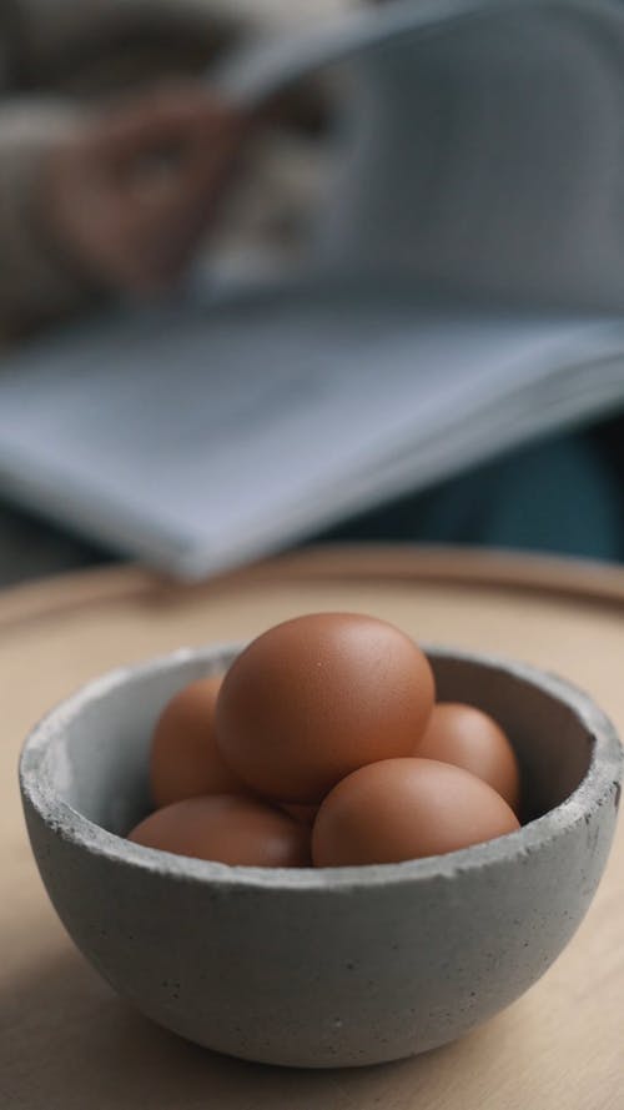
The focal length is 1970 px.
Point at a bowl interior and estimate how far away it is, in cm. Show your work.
Pixel: (145, 691)
Opposite edges: (44, 747), (583, 724)
Size in pixels = √((583 - 44)² + (747 - 724)²) = 539 px
Real size ≈ 13.3 cm
Distance = focal length × real size / size in pixels = 1970 × 13.3 / 539 = 48.6 cm
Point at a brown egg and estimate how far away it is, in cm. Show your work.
Pixel: (322, 703)
Opposite edges: (220, 748), (422, 656)
Size in pixels = √((422 - 220)² + (748 - 656)²) = 222 px
Real size ≈ 5.0 cm
Distance = focal length × real size / size in pixels = 1970 × 5.0 / 222 = 44.4 cm
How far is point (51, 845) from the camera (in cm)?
42.3
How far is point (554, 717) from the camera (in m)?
0.472
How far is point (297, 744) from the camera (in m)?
0.432
